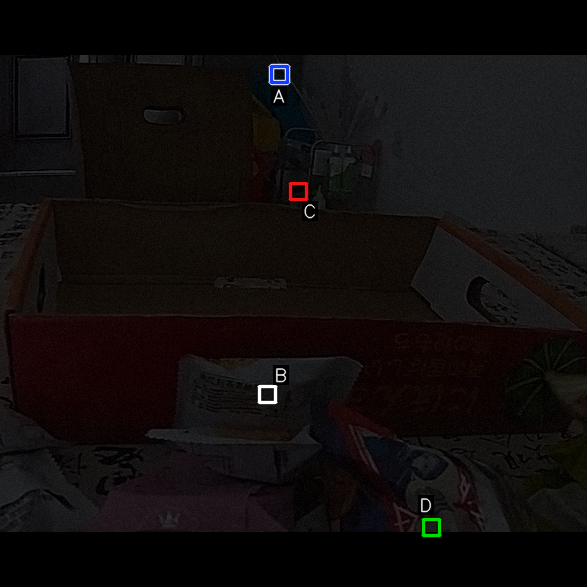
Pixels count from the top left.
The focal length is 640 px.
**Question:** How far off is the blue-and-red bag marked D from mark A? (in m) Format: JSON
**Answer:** {"answer_m": 2.86}

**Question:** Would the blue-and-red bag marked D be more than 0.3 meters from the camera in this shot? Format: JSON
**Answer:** {"answer": false}

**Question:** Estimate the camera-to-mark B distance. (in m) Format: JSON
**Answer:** {"answer_m": 0.27}

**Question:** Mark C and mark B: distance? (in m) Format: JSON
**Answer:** {"answer_m": 2.17}

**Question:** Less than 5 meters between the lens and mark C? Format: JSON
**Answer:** {"answer": true}

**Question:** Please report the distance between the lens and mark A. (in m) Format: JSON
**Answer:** {"answer_m": 2.83}

